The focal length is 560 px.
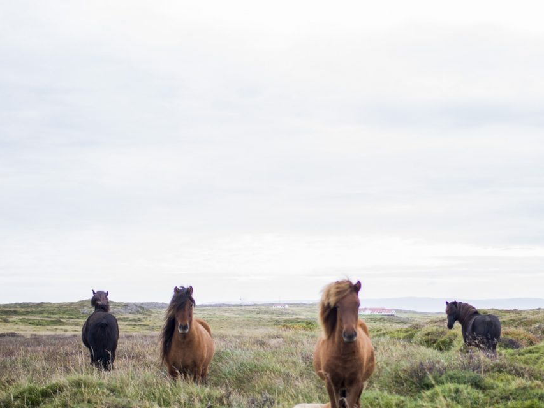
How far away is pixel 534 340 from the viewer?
2137cm

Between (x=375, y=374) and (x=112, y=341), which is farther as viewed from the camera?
(x=112, y=341)

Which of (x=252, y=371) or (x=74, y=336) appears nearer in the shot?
(x=252, y=371)

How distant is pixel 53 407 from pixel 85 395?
0.45 m

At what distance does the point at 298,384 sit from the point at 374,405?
8.12 feet

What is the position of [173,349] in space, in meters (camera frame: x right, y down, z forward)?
(-1.87, 2.84, 11.54)

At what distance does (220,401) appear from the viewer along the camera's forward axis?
9.38m

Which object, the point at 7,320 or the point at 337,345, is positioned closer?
the point at 337,345

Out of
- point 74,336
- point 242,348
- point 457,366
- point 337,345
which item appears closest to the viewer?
point 337,345

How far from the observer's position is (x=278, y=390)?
10.6 meters

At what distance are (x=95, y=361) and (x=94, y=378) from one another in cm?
527

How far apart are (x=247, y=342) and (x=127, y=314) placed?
55.2m

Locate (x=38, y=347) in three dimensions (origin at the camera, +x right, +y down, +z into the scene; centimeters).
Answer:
(-1027, 646, 2769)

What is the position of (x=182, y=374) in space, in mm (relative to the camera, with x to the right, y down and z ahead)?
(-1680, 3309, 11414)

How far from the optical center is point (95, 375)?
11.5m

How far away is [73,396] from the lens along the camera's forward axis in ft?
32.0

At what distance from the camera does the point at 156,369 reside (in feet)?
42.4

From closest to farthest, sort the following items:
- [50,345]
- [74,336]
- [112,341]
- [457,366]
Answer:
[457,366], [112,341], [50,345], [74,336]

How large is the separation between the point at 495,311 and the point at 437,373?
47344 millimetres

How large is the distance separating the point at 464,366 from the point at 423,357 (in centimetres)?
260

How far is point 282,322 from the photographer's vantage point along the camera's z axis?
6181 centimetres

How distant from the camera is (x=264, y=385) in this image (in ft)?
37.2

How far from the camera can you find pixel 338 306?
7.18m
